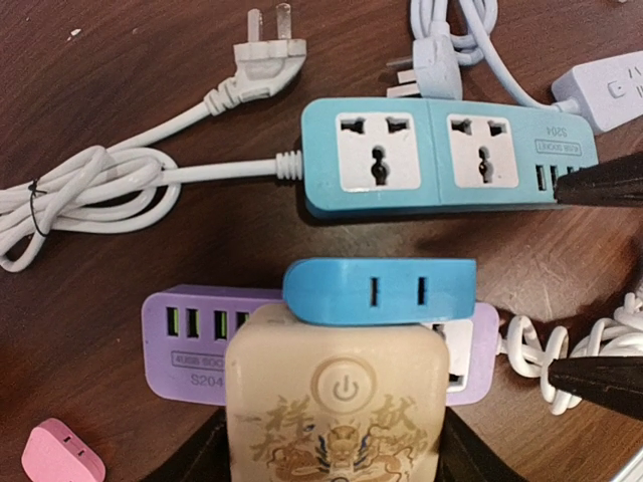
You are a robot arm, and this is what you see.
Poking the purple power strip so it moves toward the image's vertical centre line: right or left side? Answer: Left.
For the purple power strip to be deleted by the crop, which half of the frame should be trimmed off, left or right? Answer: Left.
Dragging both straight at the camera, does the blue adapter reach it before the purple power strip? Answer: Yes.
